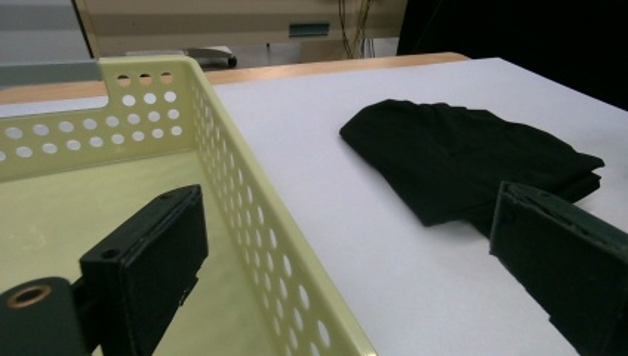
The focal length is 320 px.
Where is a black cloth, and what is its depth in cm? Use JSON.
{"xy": [443, 150], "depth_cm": 30.1}
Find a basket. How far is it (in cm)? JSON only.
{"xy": [91, 160], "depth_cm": 25.7}
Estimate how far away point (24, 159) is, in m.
0.235
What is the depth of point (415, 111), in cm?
33.7
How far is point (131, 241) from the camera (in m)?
0.064
